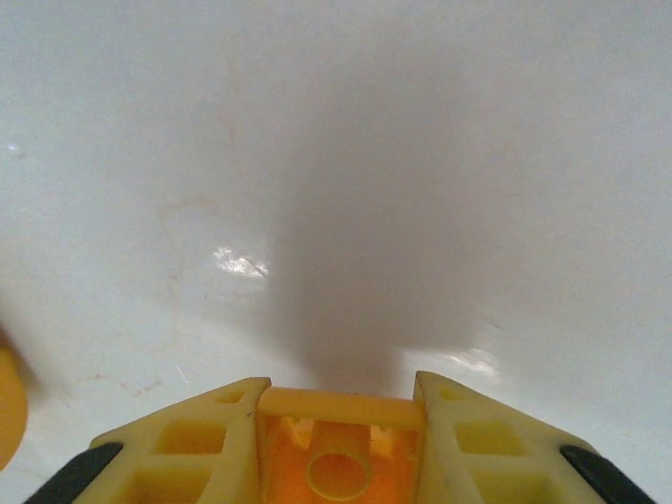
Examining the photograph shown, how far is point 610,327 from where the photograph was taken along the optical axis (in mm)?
97

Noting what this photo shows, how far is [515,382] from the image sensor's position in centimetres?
10.5

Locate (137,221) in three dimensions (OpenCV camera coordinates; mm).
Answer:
(-49, -8, 103)

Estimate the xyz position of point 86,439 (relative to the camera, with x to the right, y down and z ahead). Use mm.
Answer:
(-79, 60, 130)

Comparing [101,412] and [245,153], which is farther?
[101,412]

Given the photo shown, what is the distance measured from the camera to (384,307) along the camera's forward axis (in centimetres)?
10.2

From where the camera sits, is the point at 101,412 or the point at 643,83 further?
the point at 101,412

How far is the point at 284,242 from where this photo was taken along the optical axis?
0.100 m

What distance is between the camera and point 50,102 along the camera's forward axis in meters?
0.096

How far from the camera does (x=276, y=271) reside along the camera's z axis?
103 millimetres

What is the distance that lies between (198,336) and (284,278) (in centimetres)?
3.1

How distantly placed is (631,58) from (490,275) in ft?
0.167

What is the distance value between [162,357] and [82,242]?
0.124 feet

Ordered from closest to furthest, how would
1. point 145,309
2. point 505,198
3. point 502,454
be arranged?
point 502,454
point 505,198
point 145,309

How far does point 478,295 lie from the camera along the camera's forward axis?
0.098m

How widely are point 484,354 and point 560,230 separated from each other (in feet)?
0.115

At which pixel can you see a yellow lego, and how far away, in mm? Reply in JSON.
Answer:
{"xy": [338, 452], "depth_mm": 80}

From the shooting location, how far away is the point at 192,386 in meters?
0.118
